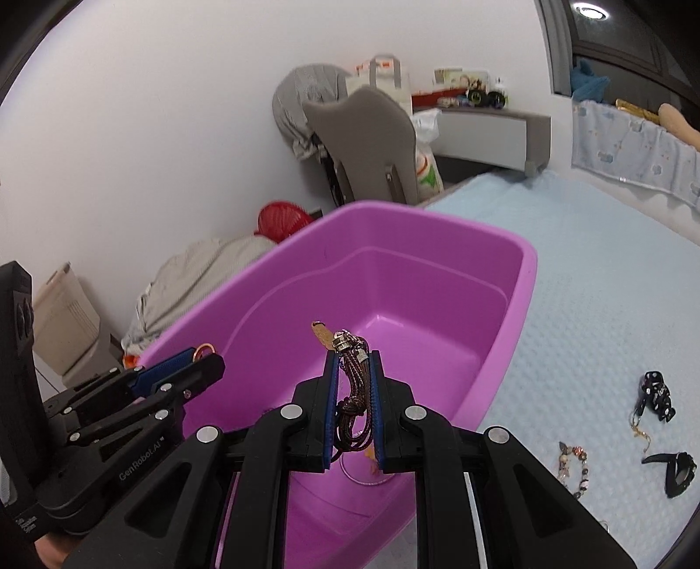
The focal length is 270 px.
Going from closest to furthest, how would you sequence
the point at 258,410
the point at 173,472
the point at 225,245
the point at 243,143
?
1. the point at 173,472
2. the point at 258,410
3. the point at 225,245
4. the point at 243,143

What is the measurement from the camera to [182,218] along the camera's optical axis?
0.985 m

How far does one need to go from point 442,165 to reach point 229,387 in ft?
3.473

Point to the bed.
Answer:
[613,280]

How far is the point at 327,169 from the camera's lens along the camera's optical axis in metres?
1.131

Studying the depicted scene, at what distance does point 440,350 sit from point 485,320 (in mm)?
92

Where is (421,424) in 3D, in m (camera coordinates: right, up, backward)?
(0.021, -0.037, -0.072)

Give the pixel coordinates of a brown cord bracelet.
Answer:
(352, 385)

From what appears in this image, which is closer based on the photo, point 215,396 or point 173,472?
point 173,472

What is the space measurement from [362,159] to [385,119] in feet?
0.708

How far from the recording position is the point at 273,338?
318 millimetres

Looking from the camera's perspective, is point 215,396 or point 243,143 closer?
point 215,396

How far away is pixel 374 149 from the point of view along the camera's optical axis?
75.8 cm

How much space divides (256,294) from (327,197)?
50.42 inches

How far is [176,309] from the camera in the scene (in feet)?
2.636

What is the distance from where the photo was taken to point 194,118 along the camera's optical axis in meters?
0.808

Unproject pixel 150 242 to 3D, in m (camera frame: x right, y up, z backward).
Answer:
(-0.889, 0.250, -0.925)

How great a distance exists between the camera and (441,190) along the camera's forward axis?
2.893 feet

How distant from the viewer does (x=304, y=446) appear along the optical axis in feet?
0.223
